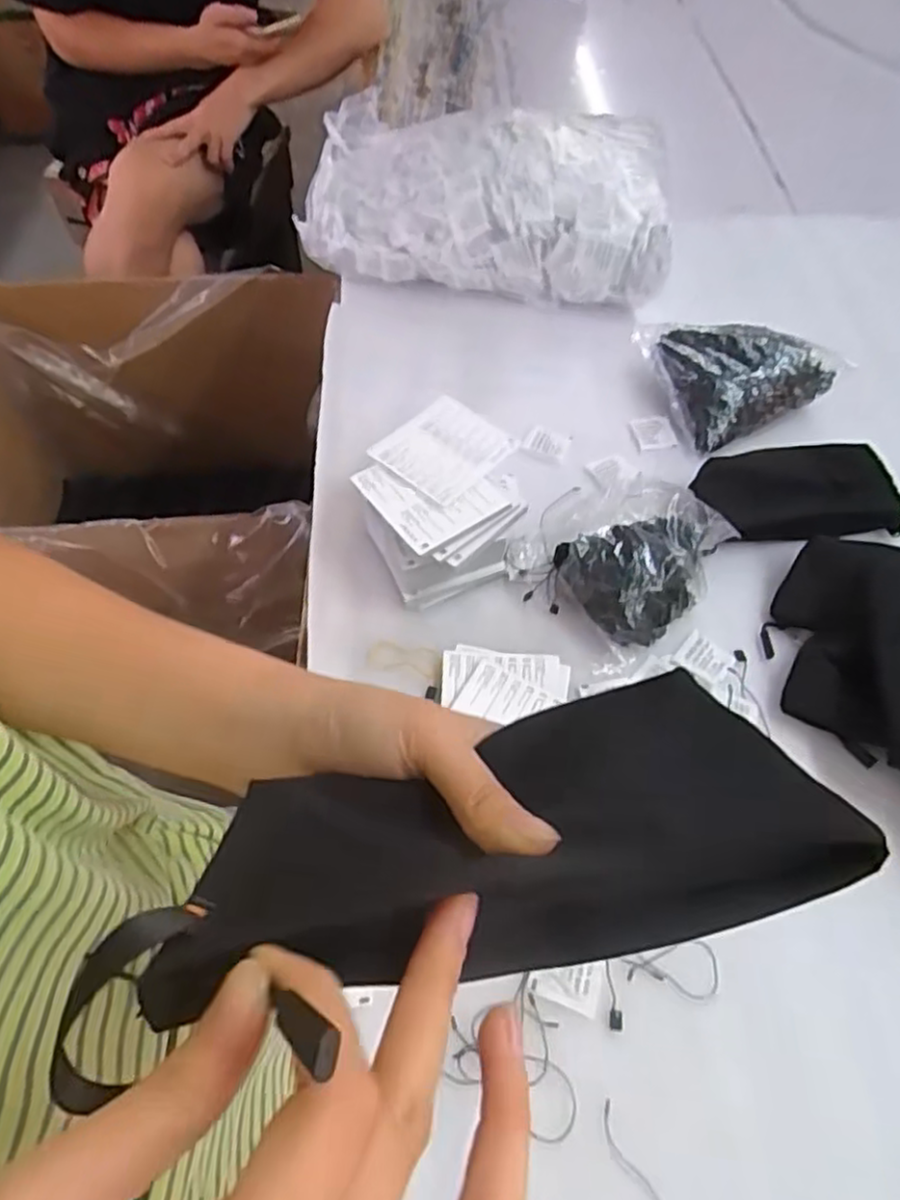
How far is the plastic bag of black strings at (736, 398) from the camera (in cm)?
69.2
